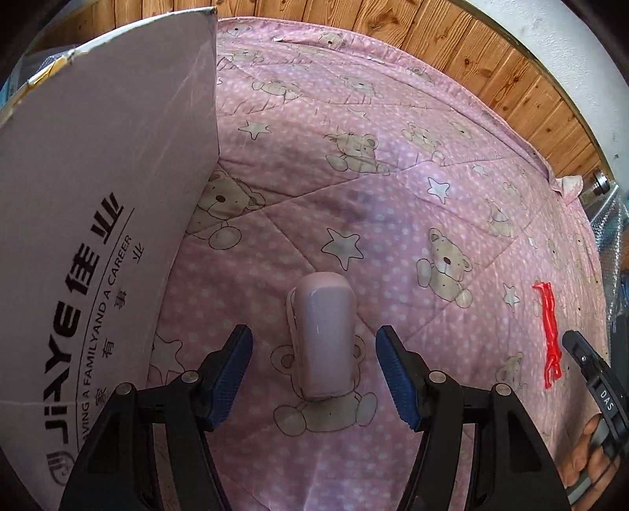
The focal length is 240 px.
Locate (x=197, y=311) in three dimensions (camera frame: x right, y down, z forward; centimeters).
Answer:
(-6.5, 2.5, 12.2)

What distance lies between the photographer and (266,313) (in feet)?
0.429

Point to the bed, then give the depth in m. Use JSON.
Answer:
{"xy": [393, 165], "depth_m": 0.202}

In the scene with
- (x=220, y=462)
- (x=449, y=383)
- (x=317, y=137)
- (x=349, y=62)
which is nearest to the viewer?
(x=449, y=383)

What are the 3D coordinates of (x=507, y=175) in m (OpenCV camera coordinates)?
(0.314, -0.148, 0.281)

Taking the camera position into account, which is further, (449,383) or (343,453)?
(343,453)

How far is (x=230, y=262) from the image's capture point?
0.138 m

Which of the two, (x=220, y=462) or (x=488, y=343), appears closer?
(x=220, y=462)

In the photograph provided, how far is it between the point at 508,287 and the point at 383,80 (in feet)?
1.162

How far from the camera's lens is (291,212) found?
160 millimetres

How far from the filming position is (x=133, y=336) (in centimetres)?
8.6

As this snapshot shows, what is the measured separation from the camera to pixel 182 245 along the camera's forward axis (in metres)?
0.135

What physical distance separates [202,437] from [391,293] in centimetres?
13.4

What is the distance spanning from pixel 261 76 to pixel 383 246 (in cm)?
26.0

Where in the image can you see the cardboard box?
(98,196)

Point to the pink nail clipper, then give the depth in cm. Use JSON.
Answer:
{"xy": [322, 334], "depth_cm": 9.8}

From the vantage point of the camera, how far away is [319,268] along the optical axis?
0.487 ft

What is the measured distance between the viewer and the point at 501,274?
0.185m

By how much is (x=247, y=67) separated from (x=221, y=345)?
332 mm

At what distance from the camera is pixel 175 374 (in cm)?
10.5
